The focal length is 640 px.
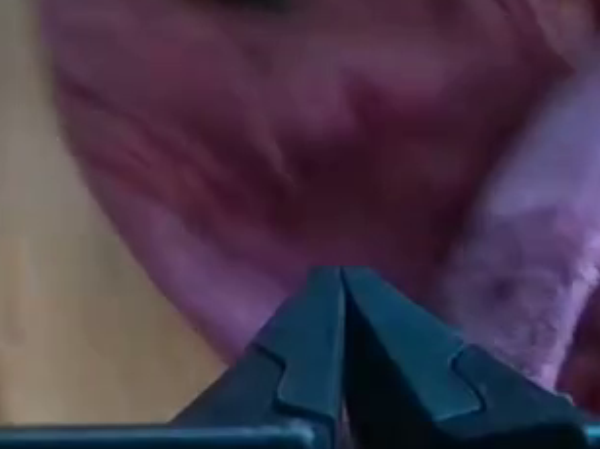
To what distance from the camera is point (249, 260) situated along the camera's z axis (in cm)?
13.6

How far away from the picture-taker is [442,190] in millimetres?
140

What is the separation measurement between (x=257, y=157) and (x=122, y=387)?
56 millimetres

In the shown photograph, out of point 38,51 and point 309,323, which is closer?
point 309,323

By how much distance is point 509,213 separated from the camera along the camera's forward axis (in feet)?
0.44

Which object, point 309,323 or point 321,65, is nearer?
point 309,323

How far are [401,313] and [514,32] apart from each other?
0.09 m

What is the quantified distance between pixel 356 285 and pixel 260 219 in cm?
4.6

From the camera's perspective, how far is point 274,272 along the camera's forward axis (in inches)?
5.37

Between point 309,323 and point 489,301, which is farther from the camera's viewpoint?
point 489,301

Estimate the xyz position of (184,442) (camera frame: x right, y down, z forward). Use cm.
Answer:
(-0.6, 1.2, 3.5)

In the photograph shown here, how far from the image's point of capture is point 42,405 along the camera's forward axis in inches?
5.14

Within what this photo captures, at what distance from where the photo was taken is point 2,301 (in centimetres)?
13.0

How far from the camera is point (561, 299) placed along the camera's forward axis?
0.422ft

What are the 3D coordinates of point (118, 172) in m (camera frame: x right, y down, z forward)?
(-0.038, -0.011, 0.131)

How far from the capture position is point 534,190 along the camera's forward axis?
13.5cm

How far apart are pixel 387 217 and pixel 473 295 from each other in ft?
0.08

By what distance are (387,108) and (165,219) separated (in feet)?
0.18

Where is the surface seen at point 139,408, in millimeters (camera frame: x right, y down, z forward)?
(-33, 38, 133)

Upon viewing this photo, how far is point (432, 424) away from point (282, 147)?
0.09 metres

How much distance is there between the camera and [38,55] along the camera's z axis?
5.22 inches
